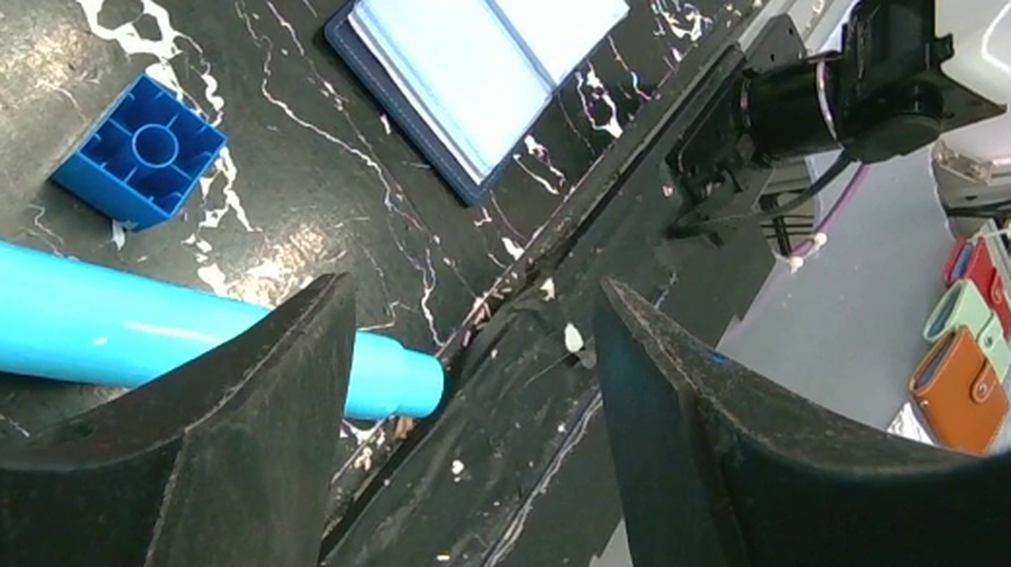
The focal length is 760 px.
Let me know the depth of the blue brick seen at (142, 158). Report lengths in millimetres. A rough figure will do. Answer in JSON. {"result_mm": 230}
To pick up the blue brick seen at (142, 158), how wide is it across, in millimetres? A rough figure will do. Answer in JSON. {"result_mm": 32}
